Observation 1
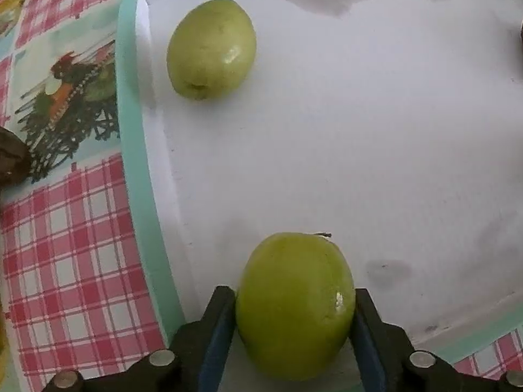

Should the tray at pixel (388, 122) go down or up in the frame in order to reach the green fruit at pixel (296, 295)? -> down
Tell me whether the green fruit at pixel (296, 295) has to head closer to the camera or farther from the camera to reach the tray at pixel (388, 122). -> farther
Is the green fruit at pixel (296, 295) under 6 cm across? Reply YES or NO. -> YES
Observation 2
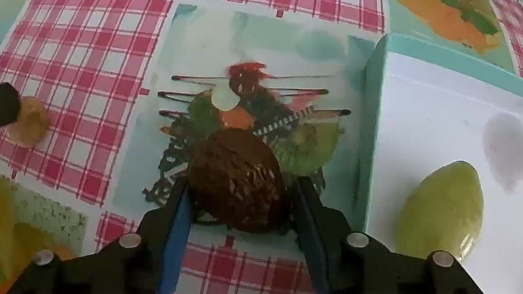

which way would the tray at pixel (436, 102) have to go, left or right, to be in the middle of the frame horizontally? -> left
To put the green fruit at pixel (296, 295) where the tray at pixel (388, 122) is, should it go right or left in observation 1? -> right
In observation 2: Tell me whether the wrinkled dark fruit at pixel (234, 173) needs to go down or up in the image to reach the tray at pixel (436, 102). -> up
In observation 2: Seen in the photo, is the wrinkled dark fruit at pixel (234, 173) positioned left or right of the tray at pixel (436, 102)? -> left
